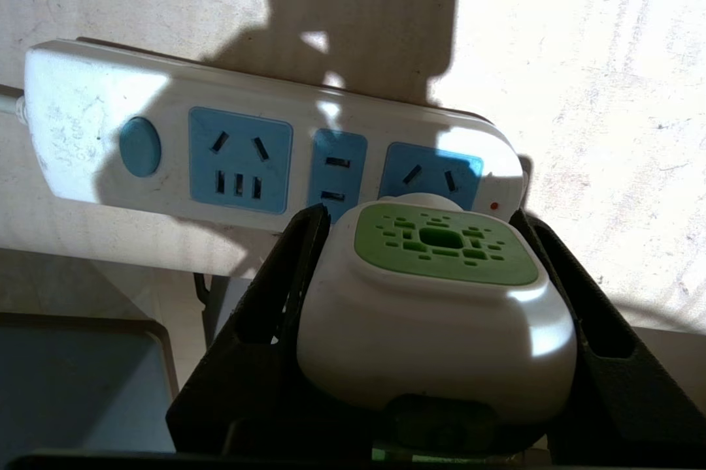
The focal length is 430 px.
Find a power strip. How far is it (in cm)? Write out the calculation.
Pixel: (92, 104)
Edges: (23, 110), (523, 194)
Size in the image = √((523 - 23)² + (194 - 110)²) = 507 px
True size ≈ 15.8 cm
Depth = focal length · true size / size in the image = 430 · 15.8 / 507 = 13.4 cm
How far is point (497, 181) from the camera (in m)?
0.14
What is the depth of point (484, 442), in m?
0.07
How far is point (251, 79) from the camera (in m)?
0.13
